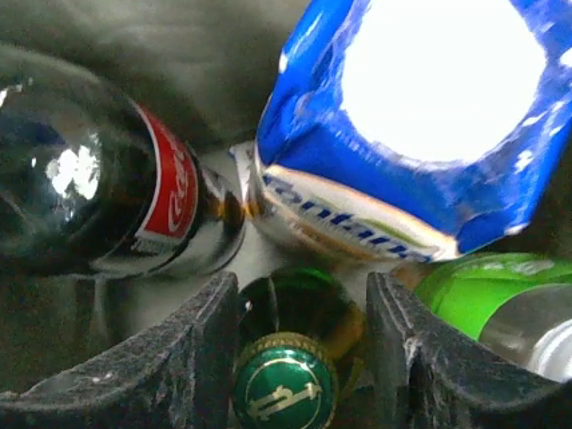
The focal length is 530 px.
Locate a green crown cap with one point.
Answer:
(285, 394)

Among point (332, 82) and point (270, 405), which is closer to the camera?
point (332, 82)

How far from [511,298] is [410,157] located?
0.065 meters

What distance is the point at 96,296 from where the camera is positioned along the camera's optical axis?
0.316 metres

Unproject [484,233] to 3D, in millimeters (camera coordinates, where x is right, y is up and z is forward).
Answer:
(39, -4, 102)

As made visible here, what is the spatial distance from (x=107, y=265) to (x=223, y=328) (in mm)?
57

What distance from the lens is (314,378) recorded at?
15.8 centimetres

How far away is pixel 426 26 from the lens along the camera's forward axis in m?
0.083

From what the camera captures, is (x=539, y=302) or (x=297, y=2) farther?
(x=297, y=2)

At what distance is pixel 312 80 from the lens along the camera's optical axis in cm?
9.7

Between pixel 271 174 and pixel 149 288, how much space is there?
219mm

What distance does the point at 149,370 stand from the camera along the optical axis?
82 mm

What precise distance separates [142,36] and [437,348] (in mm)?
145

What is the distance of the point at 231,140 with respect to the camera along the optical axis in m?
0.322

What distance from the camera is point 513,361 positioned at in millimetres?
119

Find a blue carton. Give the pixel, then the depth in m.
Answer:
(432,94), 0.084 m

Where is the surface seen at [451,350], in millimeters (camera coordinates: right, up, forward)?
(28, -23, 87)

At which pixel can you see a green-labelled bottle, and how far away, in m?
(525,294), 0.134 m

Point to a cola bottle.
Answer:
[71,194]

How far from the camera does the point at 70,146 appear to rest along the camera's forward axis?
13.0 centimetres

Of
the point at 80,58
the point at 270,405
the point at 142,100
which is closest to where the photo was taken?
the point at 270,405
